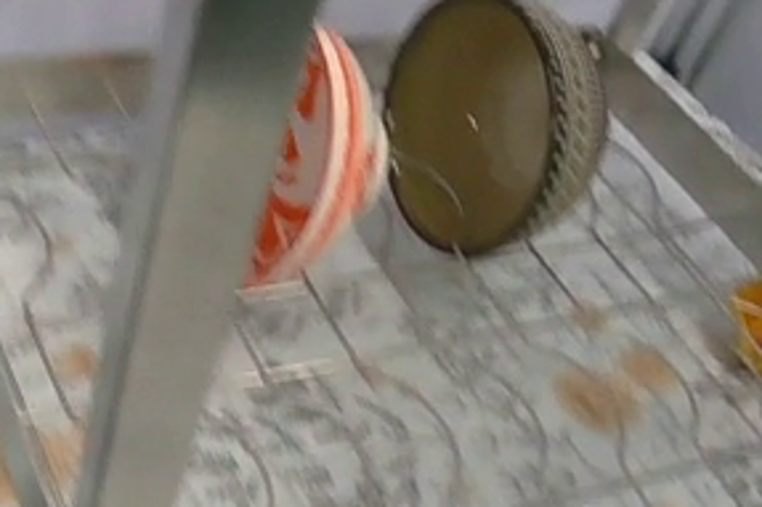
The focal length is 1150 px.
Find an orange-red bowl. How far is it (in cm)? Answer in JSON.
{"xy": [319, 157], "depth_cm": 39.8}
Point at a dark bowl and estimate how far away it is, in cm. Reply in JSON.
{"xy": [489, 118], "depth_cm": 46.9}
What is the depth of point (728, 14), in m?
0.750
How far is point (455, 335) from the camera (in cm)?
52.5
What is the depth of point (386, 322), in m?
0.521
